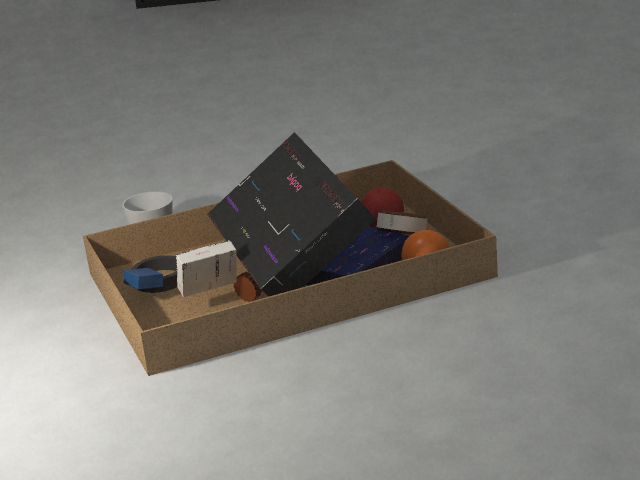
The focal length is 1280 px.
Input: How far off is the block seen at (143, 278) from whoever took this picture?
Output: about 2.10 m
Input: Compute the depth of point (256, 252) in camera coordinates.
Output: about 2.07 m
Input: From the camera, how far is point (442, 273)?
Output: about 2.07 m
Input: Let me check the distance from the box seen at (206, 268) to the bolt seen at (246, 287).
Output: about 0.08 m
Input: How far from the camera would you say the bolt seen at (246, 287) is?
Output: about 2.10 m
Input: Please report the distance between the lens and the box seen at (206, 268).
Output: about 2.06 m
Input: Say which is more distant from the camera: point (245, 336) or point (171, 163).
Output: point (171, 163)
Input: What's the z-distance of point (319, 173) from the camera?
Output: about 2.09 m
